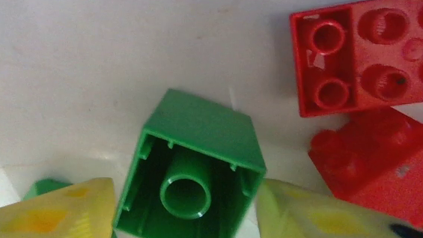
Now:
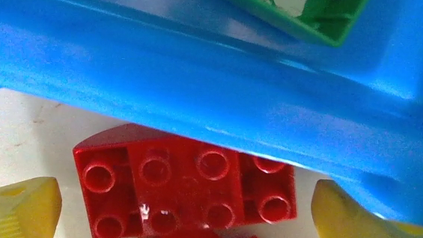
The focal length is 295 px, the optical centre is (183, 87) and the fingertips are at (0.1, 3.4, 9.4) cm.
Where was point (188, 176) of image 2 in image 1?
[419, 36]
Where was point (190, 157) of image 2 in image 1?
[420, 14]
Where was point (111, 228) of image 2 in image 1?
[332, 95]
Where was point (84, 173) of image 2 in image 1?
[311, 33]
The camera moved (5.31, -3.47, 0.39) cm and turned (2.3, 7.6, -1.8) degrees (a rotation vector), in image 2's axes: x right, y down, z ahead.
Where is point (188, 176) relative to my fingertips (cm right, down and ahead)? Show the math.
In image 1: (419, 36)
Lens distortion: small
Corrected for the turn = (419, 36) rotated by (-2.3, -7.6, 1.8) degrees = (361, 58)
Disparity in x = 361 - 188 = 173 px
Pixels from centre = 361 - 183 = 178 px
Depth = (focal length * move right - pixels from centre * move ahead) / disparity = (295 * 5.31 - 178 * 0.39) / 173 = (1566.45 - 69.42) / 173 = 1497.03 / 173 = 8.7 cm
Right of the camera = (x - centre x) * depth / focal length = (188 - 183) * 8.7 / 295 = 0.1 cm
Down from the camera = (y - centre y) * depth / focal length = (176 - 87) * 8.7 / 295 = 2.6 cm
From the fingertips = (right, down, depth) - fingertips = (0.1, 2.6, 8.7) - (0.1, 3.4, 9.4) = (0.0, -0.8, -0.7) cm
Between the fingers? yes
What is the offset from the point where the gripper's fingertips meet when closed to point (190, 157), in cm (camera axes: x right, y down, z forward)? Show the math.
In image 1: (420, 14)
Lens distortion: small
Corrected for the turn = (420, 14) rotated by (-2.3, -7.6, 1.8) degrees = (362, 39)
Disparity in x = 362 - 190 = 172 px
Pixels from centre = 362 - 183 = 179 px
Depth = (focal length * move right - pixels from centre * move ahead) / disparity = (295 * 5.31 - 179 * 0.39) / 172 = (1566.45 - 69.81) / 172 = 1496.64 / 172 = 8.7 cm
Right of the camera = (x - centre x) * depth / focal length = (190 - 183) * 8.7 / 295 = 0.2 cm
Down from the camera = (y - centre y) * depth / focal length = (157 - 87) * 8.7 / 295 = 2.1 cm
From the fingertips = (right, down, depth) - fingertips = (0.2, 2.1, 8.7) - (0.1, 3.4, 9.4) = (0.1, -1.3, -0.7) cm
Between the fingers? maybe
